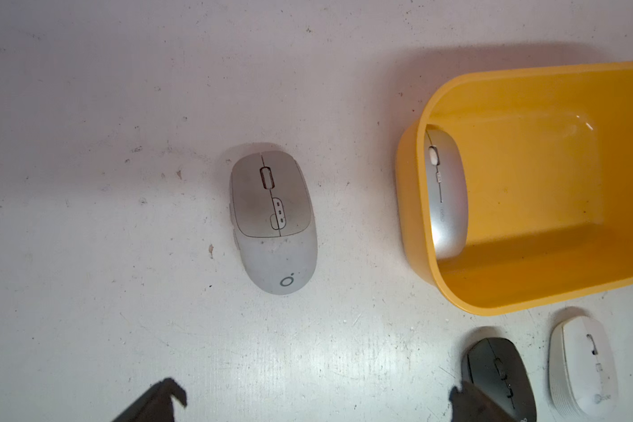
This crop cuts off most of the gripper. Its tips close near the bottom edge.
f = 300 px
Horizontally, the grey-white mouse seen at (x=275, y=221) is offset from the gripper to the left.
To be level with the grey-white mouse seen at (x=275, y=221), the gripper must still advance 13.7 centimetres.
